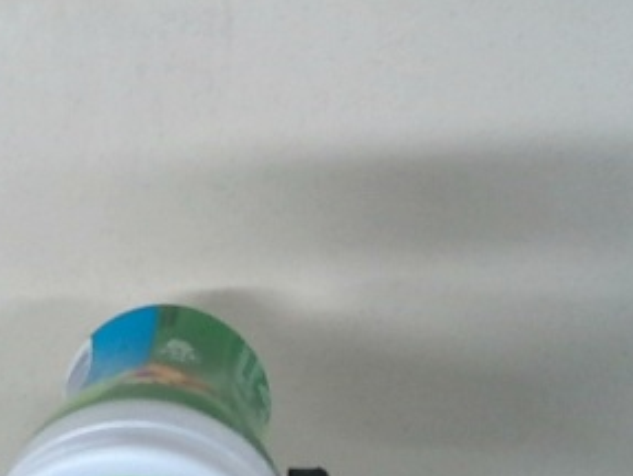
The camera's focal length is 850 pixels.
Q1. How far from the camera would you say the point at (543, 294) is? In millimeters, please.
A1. 261

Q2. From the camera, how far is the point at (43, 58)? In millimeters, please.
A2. 234

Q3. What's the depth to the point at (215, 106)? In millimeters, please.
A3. 241

